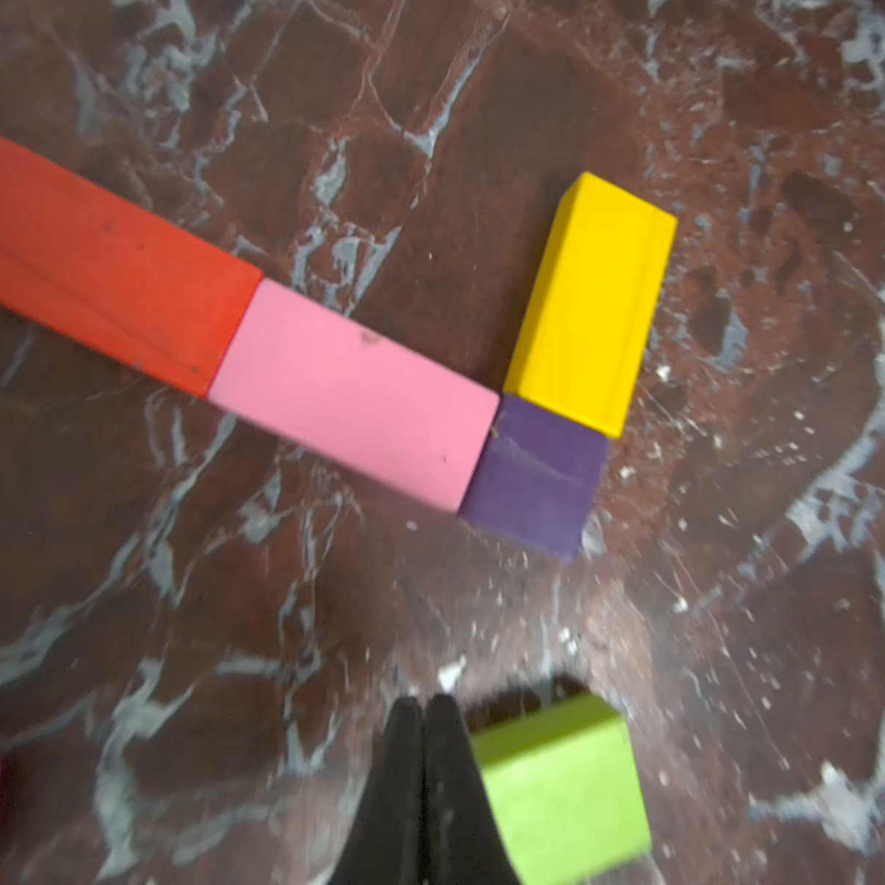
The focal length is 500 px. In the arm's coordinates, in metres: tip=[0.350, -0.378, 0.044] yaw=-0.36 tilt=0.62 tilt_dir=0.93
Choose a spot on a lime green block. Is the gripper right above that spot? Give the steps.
Lime green block: pixel (560, 788)
Going straight down, the gripper lands at: (403, 673)
Gap right in the image ~ 0.034 m
Gap up in the image ~ -0.022 m
Image right, in the arm's axes = (cos(yaw), sin(yaw)) = (cos(-0.36), sin(-0.36)) = (0.936, -0.352)
Image up, in the arm's axes = (-sin(yaw), cos(yaw)) = (0.352, 0.936)
Move = gap right * image right + gap up * image up = 0.034 * (0.936, -0.352) + (-0.022) * (0.352, 0.936) = (0.024, -0.033) m
New position = tip + move = (0.350, -0.378) + (0.024, -0.033) = (0.374, -0.411) m
Distance to move = sqrt(0.024**2 + (-0.033)**2) = 0.041 m
Lined up (within 0.02 m)? 0.041 >= 0.02, so no
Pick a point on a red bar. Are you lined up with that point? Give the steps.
Red bar: pixel (89, 260)
Going straight down, the gripper lands at: (403, 673)
Gap right in the image ~ -0.070 m
Gap up in the image ~ 0.087 m
Image right, in the arm's axes = (cos(yaw), sin(yaw)) = (cos(-0.36), sin(-0.36)) = (0.936, -0.352)
Image up, in the arm's axes = (-sin(yaw), cos(yaw)) = (0.352, 0.936)
Move = gap right * image right + gap up * image up = -0.070 * (0.936, -0.352) + 0.087 * (0.352, 0.936) = (-0.035, 0.106) m
New position = tip + move = (0.350, -0.378) + (-0.035, 0.106) = (0.315, -0.272) m
Distance to move = sqrt((-0.035)**2 + 0.106**2) = 0.112 m
Lined up (within 0.02 m)? 0.112 >= 0.02, so no
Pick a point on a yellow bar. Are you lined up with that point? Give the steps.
Yellow bar: pixel (591, 299)
Going straight down, the gripper lands at: (403, 673)
Gap right in the image ~ 0.045 m
Gap up in the image ~ 0.087 m
Image right, in the arm's axes = (cos(yaw), sin(yaw)) = (cos(-0.36), sin(-0.36)) = (0.936, -0.352)
Image up, in the arm's axes = (-sin(yaw), cos(yaw)) = (0.352, 0.936)
Move = gap right * image right + gap up * image up = 0.045 * (0.936, -0.352) + 0.087 * (0.352, 0.936) = (0.073, 0.066) m
New position = tip + move = (0.350, -0.378) + (0.073, 0.066) = (0.423, -0.312) m
Distance to move = sqrt(0.073**2 + 0.066**2) = 0.098 m
Lined up (within 0.02 m)? 0.098 >= 0.02, so no
